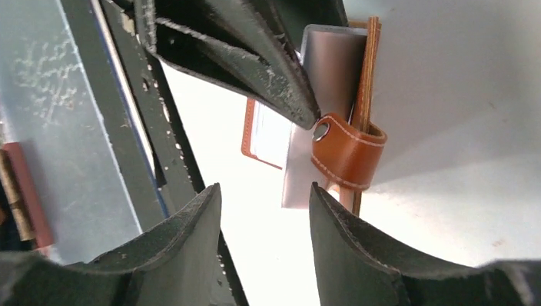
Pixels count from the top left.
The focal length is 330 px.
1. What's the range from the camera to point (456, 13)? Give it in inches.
6.3in
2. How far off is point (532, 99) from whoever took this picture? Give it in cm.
15.0cm
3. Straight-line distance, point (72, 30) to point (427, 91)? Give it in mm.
398mm
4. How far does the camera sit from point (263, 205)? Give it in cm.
26.6cm
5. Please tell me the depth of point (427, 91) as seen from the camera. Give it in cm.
17.5cm
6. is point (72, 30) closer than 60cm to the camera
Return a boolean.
true
